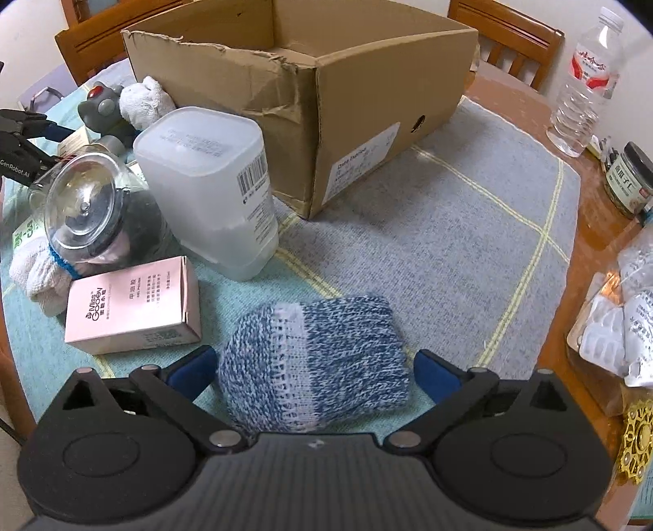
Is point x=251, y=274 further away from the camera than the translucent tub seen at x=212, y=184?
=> yes
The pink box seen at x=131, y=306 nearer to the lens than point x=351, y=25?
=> yes
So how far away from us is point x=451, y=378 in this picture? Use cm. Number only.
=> 9.8
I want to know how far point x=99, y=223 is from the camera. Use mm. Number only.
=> 107
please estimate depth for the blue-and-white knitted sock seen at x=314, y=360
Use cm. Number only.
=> 11.1
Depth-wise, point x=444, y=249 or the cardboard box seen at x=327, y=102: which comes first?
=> cardboard box seen at x=327, y=102
